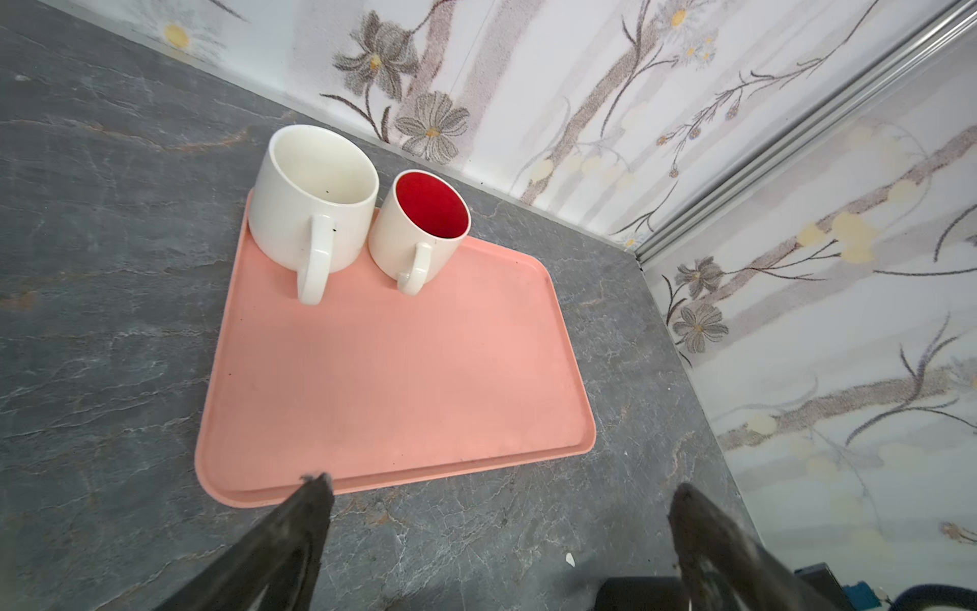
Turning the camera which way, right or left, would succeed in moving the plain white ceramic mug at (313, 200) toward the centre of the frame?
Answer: left
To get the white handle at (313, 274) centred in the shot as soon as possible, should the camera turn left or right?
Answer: left
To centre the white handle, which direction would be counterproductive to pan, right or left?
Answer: right
